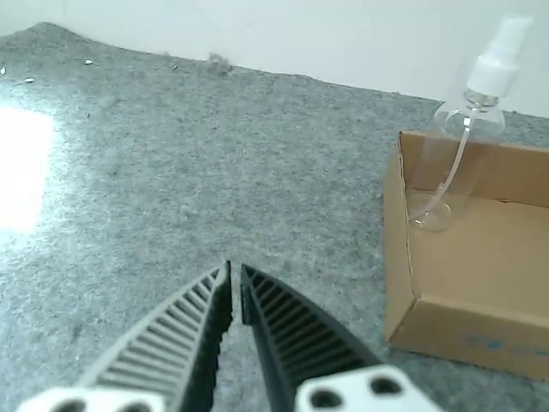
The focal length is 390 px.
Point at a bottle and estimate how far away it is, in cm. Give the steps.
Pixel: (452, 162)
Endpoints: (422, 228), (515, 17)
Span in pixels = sqrt((515 - 422)**2 + (228 - 17)**2) = 231 px
Physical span ~ 14.7 cm
Depth = focal length * physical span / span in pixels = 390 * 14.7 / 231 = 24.8 cm
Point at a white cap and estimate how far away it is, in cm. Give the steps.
Pixel: (496, 66)
Endpoints: (487, 47), (518, 61)
Span in pixels = sqrt((518 - 487)**2 + (61 - 47)**2) = 34 px
Physical span ~ 1.8 cm
Depth = focal length * physical span / span in pixels = 390 * 1.8 / 34 = 20.6 cm
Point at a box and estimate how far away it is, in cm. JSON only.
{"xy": [467, 285], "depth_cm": 25.8}
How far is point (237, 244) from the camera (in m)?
0.27
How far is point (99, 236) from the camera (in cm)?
27.3
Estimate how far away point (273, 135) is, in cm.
36.8
